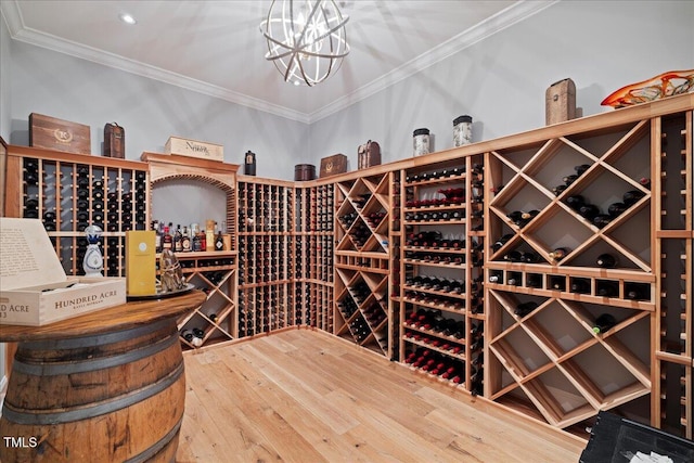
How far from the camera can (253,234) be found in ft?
12.1

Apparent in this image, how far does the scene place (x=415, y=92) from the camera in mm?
3119

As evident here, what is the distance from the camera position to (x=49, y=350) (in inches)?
36.8

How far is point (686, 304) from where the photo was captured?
153 centimetres

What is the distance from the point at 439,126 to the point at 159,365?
9.37ft

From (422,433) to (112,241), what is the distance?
124 inches

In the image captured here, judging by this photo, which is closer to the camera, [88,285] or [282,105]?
[88,285]

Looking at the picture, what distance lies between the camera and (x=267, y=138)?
4.19 m

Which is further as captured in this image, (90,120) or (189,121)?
(189,121)

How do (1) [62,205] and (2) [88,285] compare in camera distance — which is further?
(1) [62,205]

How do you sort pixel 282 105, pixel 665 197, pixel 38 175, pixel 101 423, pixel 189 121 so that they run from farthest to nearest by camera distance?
pixel 282 105 > pixel 189 121 > pixel 38 175 > pixel 665 197 > pixel 101 423

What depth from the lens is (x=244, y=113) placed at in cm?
397

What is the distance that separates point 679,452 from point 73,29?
15.9ft

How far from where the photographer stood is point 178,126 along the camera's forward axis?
344 centimetres

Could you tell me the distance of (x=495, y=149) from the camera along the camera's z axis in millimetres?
2266

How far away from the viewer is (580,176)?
1.87 metres

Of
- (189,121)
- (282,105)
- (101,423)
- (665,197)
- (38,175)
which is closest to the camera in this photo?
(101,423)

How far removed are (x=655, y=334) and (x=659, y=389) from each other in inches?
11.6

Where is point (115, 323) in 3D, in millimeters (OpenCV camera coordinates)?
(-731, 291, 938)

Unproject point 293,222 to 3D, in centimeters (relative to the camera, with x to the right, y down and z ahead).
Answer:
(-74, -12, 410)

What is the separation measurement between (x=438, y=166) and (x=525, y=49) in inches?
42.8

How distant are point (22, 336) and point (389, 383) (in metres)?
2.41

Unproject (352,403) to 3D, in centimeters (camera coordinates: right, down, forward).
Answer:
(5, 132, 227)
